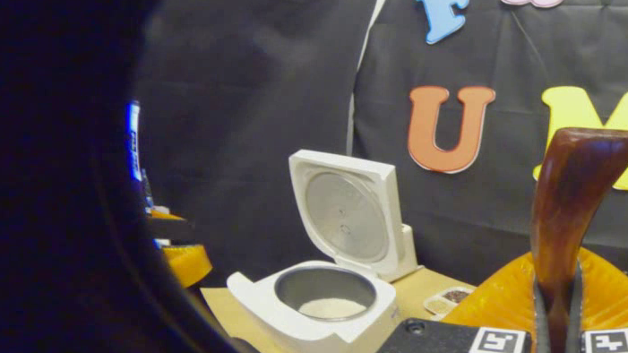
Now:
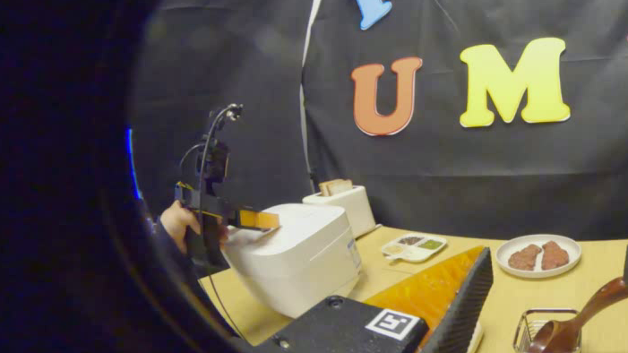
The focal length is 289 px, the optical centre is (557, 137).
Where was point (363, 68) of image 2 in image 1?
[424, 89]
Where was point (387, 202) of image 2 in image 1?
[434, 243]
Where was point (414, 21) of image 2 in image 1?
[490, 44]
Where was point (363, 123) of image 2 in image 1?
[417, 153]
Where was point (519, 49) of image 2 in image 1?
[614, 99]
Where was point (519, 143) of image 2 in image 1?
[599, 209]
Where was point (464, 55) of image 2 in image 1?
[547, 95]
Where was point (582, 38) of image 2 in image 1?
out of view
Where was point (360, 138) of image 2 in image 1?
[412, 169]
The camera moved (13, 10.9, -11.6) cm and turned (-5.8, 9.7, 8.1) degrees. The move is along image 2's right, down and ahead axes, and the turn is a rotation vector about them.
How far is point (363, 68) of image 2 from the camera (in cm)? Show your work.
Match in image 1: (424, 89)
Lens distortion: too large to triangulate
Estimated depth ≈ 89.2 cm
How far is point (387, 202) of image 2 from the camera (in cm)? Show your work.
Match in image 1: (434, 243)
Lens distortion: too large to triangulate
Estimated depth ≈ 88.2 cm
